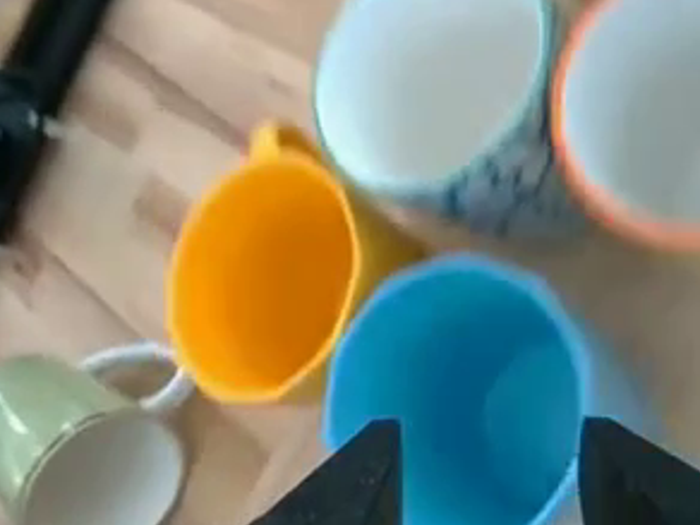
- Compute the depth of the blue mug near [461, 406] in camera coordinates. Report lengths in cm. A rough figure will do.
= 29
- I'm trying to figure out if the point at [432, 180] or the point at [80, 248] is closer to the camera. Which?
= point at [432, 180]
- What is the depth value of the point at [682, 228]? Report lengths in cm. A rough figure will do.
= 18
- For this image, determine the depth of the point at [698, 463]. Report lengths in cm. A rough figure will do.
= 27
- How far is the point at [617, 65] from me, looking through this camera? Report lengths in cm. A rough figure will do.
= 21
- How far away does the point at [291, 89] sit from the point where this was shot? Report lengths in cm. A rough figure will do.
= 50
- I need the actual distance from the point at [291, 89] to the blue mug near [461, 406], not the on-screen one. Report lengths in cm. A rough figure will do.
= 27
